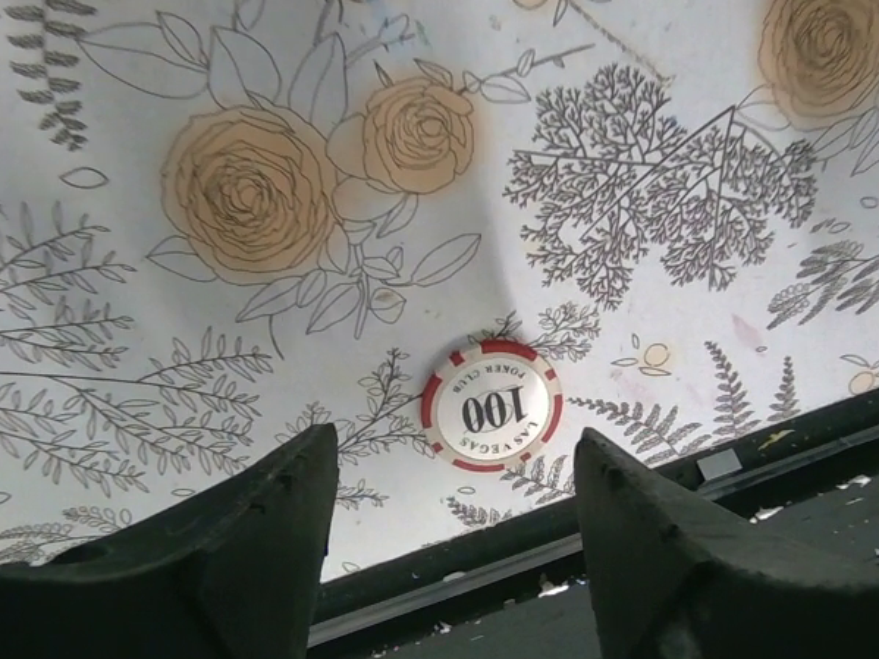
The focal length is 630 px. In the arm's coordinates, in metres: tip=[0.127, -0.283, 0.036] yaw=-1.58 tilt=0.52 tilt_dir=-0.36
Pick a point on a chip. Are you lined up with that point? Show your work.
Chip: pixel (490, 414)
Spot straight below the gripper: (433, 390)
Gap right in the image ≈ 0.016 m
Gap up in the image ≈ -0.009 m
Image right, in the arm's axes = (cos(yaw), sin(yaw)) = (cos(-1.58), sin(-1.58)) = (-0.009, -1.000)
Image up, in the arm's axes = (-sin(yaw), cos(yaw)) = (1.000, -0.009)
Move = gap right * image right + gap up * image up = 0.016 * (-0.009, -1.000) + (-0.009) * (1.000, -0.009) = (-0.009, -0.016) m
Target = tip + move = (0.127, -0.283) + (-0.009, -0.016) = (0.118, -0.299) m
Length of the move = sqrt((-0.009)^2 + (-0.016)^2) = 0.018 m
Lined up (within 0.02 m)? 0.018 < 0.02, so yes
